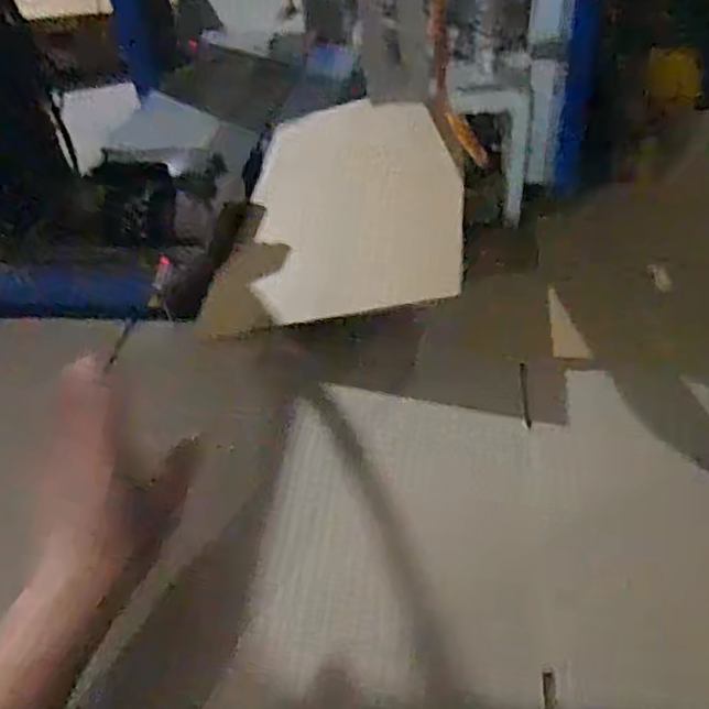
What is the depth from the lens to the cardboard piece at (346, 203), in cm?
68.7
